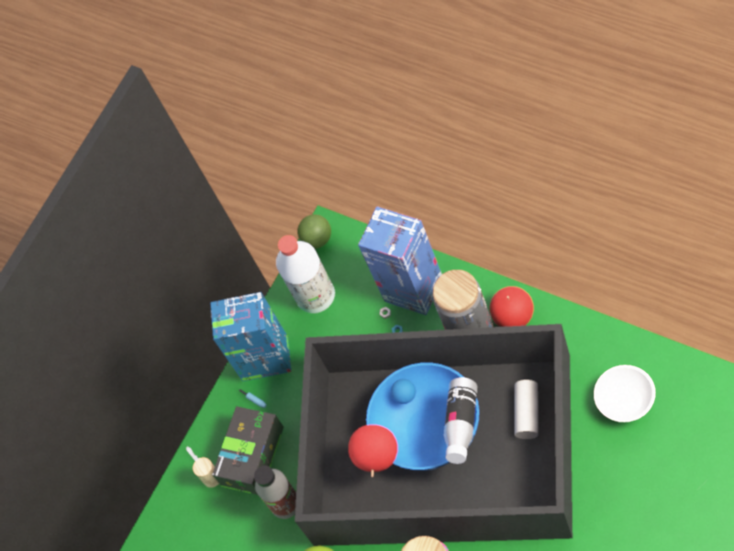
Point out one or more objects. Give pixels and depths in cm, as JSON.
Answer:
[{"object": "bottle", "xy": [304, 275], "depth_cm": 279.1}, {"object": "cylinder", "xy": [205, 472], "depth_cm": 276.1}]

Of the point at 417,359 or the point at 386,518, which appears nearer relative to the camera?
the point at 386,518

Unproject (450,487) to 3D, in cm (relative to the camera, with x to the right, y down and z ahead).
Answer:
(12.9, 32.6, 271.9)

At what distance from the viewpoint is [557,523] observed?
2.586 metres

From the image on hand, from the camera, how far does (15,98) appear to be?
4.156 meters

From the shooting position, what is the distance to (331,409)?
2.820m

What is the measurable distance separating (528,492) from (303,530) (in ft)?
1.139

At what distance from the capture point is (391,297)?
2854 mm

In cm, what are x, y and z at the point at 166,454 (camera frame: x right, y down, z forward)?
(-39.0, 34.7, 343.3)

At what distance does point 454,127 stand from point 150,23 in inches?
31.97

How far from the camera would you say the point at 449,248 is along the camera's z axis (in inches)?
147.11

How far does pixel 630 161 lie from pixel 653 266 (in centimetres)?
25.6

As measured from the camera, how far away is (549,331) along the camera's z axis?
2.673m

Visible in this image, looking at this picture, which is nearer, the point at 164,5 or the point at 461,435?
the point at 461,435

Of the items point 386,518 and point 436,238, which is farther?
point 436,238

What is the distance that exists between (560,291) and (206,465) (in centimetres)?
111.8

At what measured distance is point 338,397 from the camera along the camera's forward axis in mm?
2827

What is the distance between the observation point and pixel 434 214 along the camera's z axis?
3.780 meters
